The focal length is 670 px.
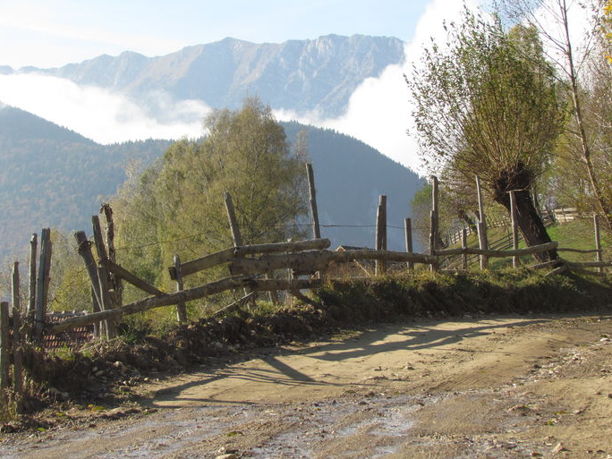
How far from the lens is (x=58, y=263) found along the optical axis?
2692 inches

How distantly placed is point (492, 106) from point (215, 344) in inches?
435

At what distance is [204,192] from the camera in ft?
116

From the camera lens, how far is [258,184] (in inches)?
1394

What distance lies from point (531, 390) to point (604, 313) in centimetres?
902

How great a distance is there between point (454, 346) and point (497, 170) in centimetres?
916

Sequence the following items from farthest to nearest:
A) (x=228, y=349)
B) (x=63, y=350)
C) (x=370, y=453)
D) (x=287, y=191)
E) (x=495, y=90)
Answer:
1. (x=287, y=191)
2. (x=495, y=90)
3. (x=228, y=349)
4. (x=63, y=350)
5. (x=370, y=453)

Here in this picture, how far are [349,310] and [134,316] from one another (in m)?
3.61

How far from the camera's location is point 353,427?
17.8 feet

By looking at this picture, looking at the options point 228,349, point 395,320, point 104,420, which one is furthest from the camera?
point 395,320

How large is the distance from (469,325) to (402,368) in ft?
11.8

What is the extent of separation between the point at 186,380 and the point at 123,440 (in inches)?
93.5

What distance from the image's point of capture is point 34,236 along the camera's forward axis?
1160 centimetres

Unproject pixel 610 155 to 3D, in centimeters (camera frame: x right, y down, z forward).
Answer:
(926, -226, 2043)

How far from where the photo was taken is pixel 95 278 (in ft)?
29.1

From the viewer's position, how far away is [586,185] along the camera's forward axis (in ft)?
81.6

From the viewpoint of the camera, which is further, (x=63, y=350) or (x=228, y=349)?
(x=228, y=349)

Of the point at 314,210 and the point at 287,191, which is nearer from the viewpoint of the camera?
the point at 314,210

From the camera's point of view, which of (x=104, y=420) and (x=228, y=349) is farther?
(x=228, y=349)

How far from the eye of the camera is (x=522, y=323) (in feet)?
38.7

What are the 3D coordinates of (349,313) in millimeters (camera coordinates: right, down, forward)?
(725, 1405, 11225)

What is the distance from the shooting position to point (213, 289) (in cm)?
941

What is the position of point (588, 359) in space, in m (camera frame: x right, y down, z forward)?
(3.43, 1.58, 8.21)
